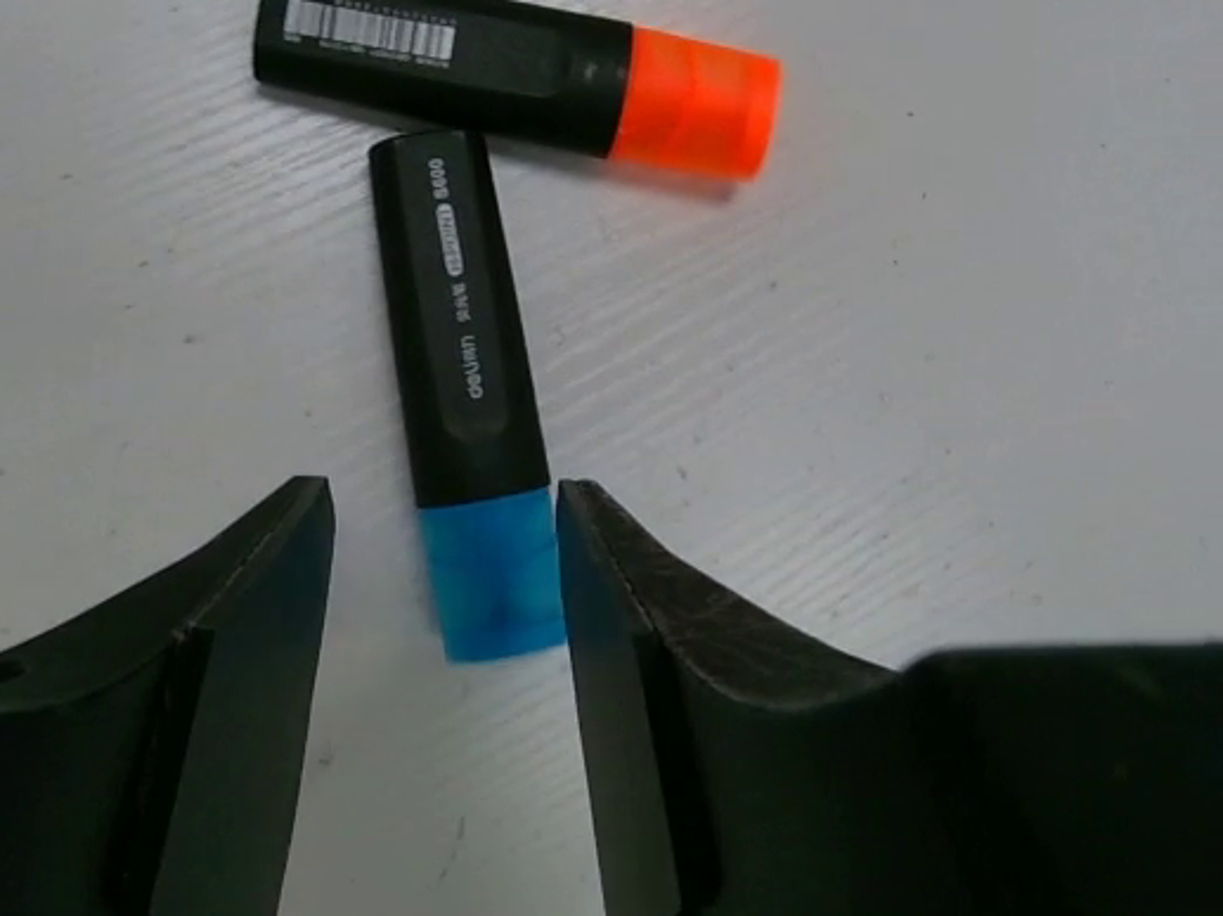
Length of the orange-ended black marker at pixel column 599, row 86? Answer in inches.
It measures roughly 4.1 inches.
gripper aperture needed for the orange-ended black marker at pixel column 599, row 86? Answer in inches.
Just about 1.0 inches.
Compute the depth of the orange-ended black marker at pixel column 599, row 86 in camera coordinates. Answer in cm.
Somewhere near 18.1 centimetres.
